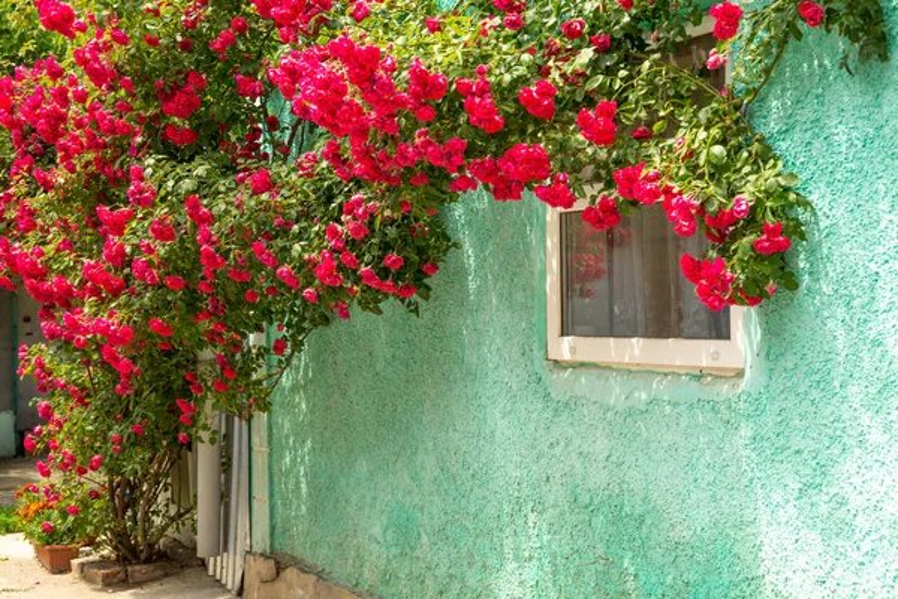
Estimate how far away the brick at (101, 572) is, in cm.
759.8
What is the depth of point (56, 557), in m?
8.074
